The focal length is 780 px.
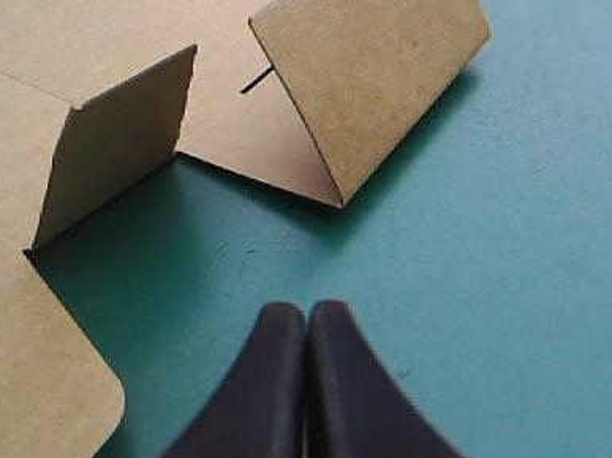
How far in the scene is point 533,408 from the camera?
0.311 metres

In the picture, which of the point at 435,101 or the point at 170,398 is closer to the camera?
the point at 170,398

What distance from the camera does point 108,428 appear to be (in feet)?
0.965

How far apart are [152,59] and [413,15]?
163 millimetres

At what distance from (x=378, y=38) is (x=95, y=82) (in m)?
0.171

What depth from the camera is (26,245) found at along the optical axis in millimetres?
359

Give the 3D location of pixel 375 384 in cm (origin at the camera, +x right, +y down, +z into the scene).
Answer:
(0.8, 1.8, 9.5)

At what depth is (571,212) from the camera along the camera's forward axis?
0.388 meters

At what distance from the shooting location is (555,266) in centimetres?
36.3

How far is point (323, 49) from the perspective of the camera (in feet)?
1.198

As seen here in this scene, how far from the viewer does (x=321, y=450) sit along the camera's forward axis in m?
0.093

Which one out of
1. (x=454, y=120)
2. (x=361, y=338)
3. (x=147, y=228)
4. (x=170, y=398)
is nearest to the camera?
(x=361, y=338)

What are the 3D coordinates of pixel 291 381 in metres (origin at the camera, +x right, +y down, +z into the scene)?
(-0.002, 0.018, 0.096)

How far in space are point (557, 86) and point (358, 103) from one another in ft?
0.494

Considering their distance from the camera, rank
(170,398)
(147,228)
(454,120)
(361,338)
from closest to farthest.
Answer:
(361,338), (170,398), (147,228), (454,120)

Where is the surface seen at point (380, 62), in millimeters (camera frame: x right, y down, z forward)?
(38, -86, 398)

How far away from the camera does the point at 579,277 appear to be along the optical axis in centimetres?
35.9

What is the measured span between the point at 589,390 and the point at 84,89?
0.309 meters

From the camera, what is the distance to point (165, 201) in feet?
1.262

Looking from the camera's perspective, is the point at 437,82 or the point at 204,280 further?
the point at 437,82

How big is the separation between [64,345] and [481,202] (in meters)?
0.206

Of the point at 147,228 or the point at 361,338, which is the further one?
the point at 147,228

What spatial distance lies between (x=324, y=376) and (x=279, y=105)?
1.174 ft
